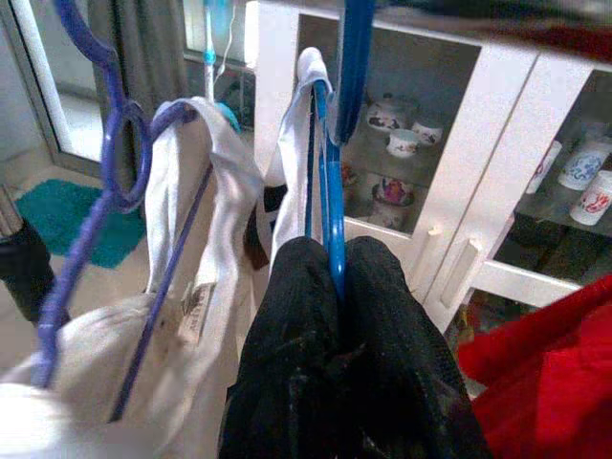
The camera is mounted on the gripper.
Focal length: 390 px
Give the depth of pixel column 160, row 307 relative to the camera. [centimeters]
19.5 cm.
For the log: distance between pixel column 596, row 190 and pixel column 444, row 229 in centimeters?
25.3 cm.
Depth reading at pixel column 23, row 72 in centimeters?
129.7 cm.
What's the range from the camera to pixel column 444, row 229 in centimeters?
63.6 cm.
